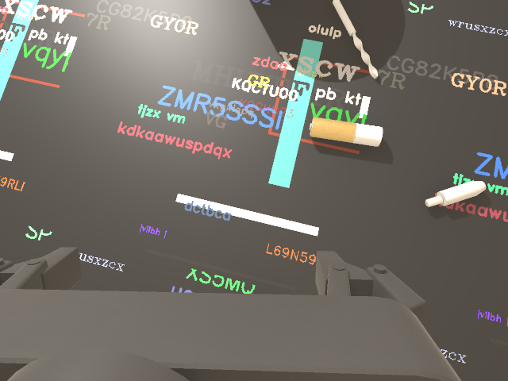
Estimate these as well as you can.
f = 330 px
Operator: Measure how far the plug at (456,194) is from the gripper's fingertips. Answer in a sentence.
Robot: The gap between the jaw tips and the plug at (456,194) is about 18.7 cm.
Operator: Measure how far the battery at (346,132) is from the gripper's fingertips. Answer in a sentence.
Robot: The gap between the jaw tips and the battery at (346,132) is about 14.8 cm.
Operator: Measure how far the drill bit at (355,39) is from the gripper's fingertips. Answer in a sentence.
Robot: The gap between the jaw tips and the drill bit at (355,39) is about 21.5 cm.
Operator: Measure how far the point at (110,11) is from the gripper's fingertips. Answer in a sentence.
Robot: The gap between the jaw tips and the point at (110,11) is about 24.4 cm.
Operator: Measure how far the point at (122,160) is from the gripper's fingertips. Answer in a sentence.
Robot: The gap between the jaw tips and the point at (122,160) is about 14.3 cm.
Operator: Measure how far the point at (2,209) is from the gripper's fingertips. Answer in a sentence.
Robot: The gap between the jaw tips and the point at (2,209) is about 19.9 cm.
